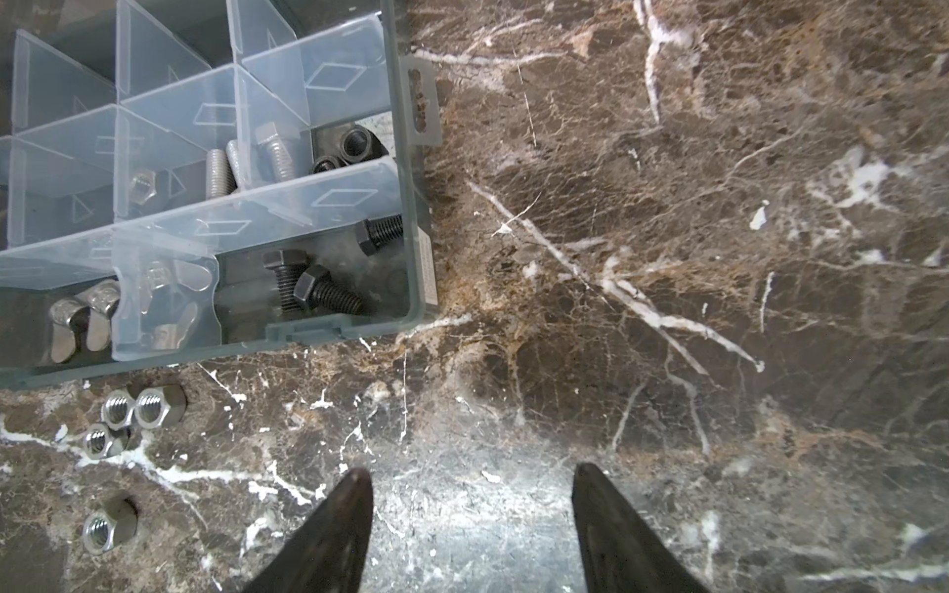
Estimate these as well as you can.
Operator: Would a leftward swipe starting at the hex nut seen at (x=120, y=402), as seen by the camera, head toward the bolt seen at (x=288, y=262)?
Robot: No.
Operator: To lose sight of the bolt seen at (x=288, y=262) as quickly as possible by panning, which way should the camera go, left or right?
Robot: Right.
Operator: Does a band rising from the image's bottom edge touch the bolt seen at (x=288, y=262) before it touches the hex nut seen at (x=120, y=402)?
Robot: No.
